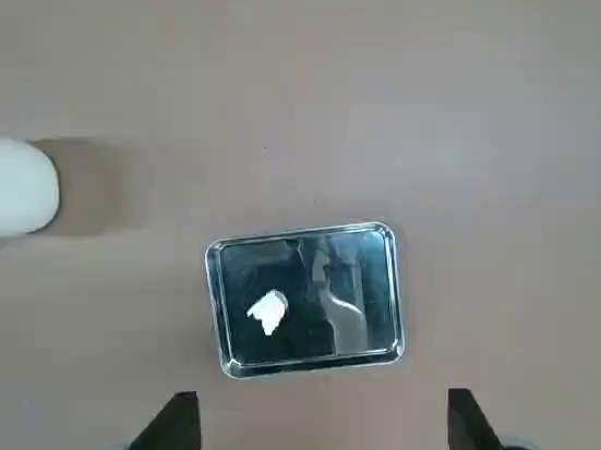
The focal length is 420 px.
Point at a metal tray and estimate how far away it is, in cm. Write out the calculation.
Pixel: (304, 296)
Endpoints: (211, 310), (398, 290)
Span in pixels = √((398 - 211)² + (310 - 290)²) = 188 px
Real span ≈ 26.8 cm
Depth = focal length · real span / span in pixels = 420 · 26.8 / 188 = 59.9 cm
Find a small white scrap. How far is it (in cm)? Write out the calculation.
Pixel: (267, 308)
Endpoints: (260, 321), (286, 298)
Span in pixels = √((286 - 260)² + (321 - 298)²) = 35 px
Real span ≈ 5.1 cm
Depth = focal length · real span / span in pixels = 420 · 5.1 / 35 = 61.2 cm
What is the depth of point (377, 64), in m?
0.574
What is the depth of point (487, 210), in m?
0.595
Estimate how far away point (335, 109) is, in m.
0.581
